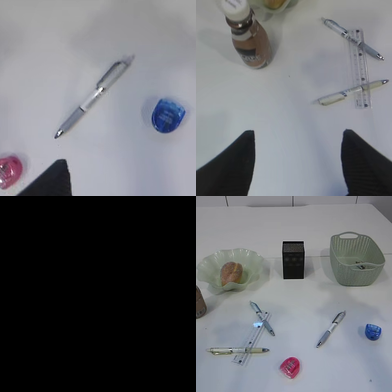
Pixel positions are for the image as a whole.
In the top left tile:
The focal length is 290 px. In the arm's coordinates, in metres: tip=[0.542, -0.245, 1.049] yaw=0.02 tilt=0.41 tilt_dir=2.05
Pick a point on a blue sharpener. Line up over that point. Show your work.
Blue sharpener: pixel (166, 114)
Going straight down, the gripper lands at: (170, 113)
Error right in the image: about -0.005 m
Error up in the image: about -0.003 m
Image right, in the arm's axes = (cos(yaw), sin(yaw)) = (cos(0.02), sin(0.02)) = (1.000, 0.020)
Image up, in the arm's axes = (-sin(yaw), cos(yaw)) = (-0.020, 1.000)
Move = error right * image right + error up * image up = -0.005 * (1.000, 0.020) + (-0.003) * (-0.020, 1.000) = (-0.005, -0.003) m
Goal = tip + move = (0.542, -0.245) + (-0.005, -0.003) = (0.537, -0.248) m
Length of the move = sqrt((-0.005)^2 + (-0.003)^2) = 0.006 m
Lined up already (within 0.02 m)? 0.006 < 0.02, so yes
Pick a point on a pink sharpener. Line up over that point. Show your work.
Pink sharpener: pixel (5, 171)
Going straight down, the gripper lands at: (170, 113)
Error right in the image: about -0.217 m
Error up in the image: about -0.079 m
Image right, in the arm's axes = (cos(yaw), sin(yaw)) = (cos(0.02), sin(0.02)) = (1.000, 0.020)
Image up, in the arm's axes = (-sin(yaw), cos(yaw)) = (-0.020, 1.000)
Move = error right * image right + error up * image up = -0.217 * (1.000, 0.020) + (-0.079) * (-0.020, 1.000) = (-0.215, -0.083) m
Goal = tip + move = (0.542, -0.245) + (-0.215, -0.083) = (0.327, -0.328) m
Length of the move = sqrt((-0.215)^2 + (-0.083)^2) = 0.230 m
Lined up already (within 0.02 m)? 0.230 >= 0.02, so no
